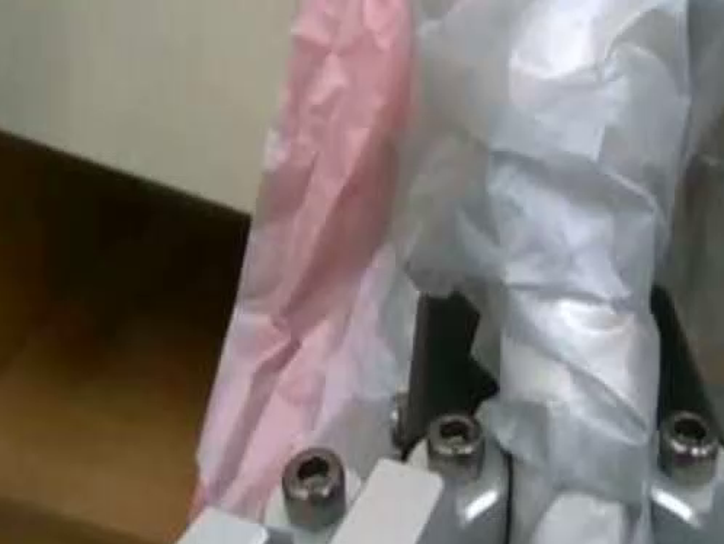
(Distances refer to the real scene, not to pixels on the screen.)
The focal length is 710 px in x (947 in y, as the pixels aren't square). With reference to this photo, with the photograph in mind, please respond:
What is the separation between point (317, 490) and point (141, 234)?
0.605 metres

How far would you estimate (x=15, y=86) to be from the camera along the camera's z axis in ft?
1.176

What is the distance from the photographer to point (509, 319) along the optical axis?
0.100 metres

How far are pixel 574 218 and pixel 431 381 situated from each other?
3.2 cm

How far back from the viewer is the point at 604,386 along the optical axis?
94 millimetres

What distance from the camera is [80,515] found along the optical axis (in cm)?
49.1

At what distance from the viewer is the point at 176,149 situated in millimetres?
356

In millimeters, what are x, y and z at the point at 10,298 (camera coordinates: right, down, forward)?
(-241, 14, 536)

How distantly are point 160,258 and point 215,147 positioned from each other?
12.68 inches

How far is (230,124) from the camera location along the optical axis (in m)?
0.344

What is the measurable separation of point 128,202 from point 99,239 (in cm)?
4.8

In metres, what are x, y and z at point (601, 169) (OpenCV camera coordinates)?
(0.034, -0.011, 0.096)

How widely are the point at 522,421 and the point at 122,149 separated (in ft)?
0.993

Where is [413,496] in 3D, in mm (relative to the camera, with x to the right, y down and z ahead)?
(7, 20, 86)

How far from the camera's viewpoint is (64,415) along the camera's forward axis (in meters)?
0.535

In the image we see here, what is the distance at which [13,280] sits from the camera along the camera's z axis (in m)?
0.533

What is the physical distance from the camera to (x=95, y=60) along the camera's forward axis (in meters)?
0.344
